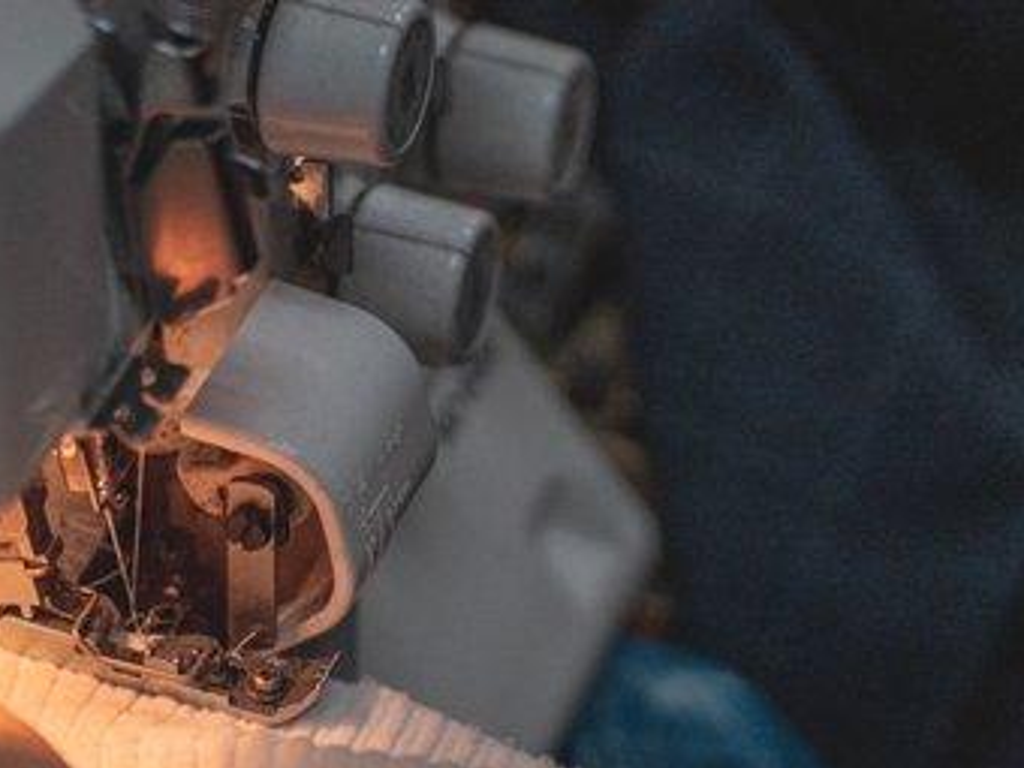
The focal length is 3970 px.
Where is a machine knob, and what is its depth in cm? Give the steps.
Position in the image: (510, 115)
Edges: (483, 25), (534, 200)
Size in pixels = √((534 − 483)² + (200 − 25)²) = 182 px
True size ≈ 2.4 cm
Depth = focal length × true size ÷ size in pixels = 3970 × 2.4 ÷ 182 = 52.4 cm
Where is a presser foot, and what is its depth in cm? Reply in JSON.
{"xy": [182, 667], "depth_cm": 47.4}
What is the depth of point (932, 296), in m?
0.581
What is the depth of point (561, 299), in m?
0.639
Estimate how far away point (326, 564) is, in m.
0.466
